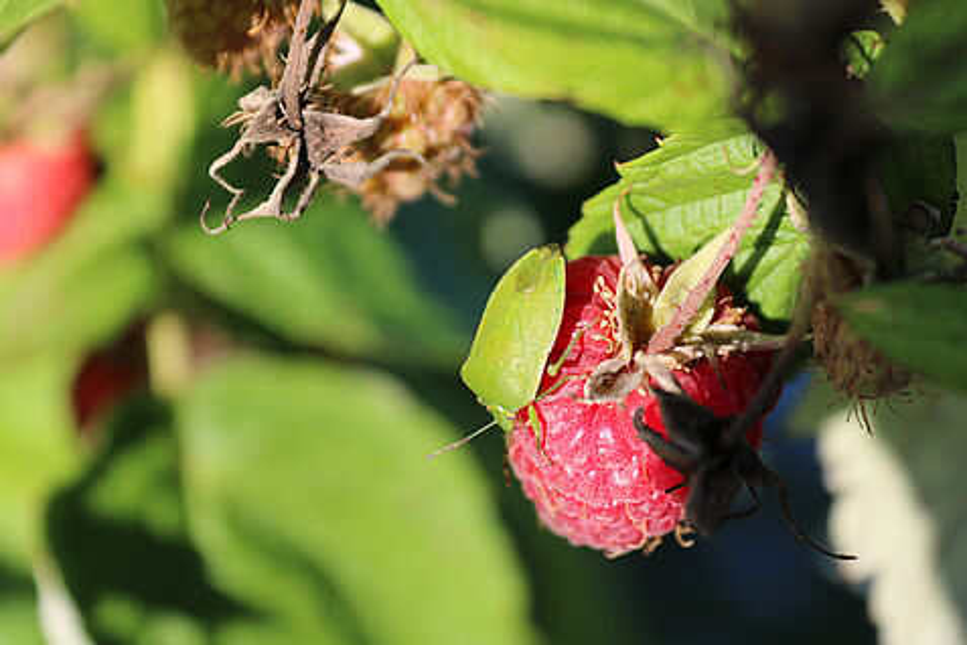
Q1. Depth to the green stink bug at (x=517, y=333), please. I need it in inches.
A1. ~4.4 in

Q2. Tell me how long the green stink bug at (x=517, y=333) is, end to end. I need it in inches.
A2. ~0.5 in

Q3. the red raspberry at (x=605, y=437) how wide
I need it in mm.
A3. ~22 mm

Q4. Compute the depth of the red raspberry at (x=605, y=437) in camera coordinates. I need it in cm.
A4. ~12.1 cm

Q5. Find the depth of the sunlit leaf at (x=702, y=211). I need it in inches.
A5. ~4.7 in

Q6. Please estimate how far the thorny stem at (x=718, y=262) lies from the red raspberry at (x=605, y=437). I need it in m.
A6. ~0.018 m

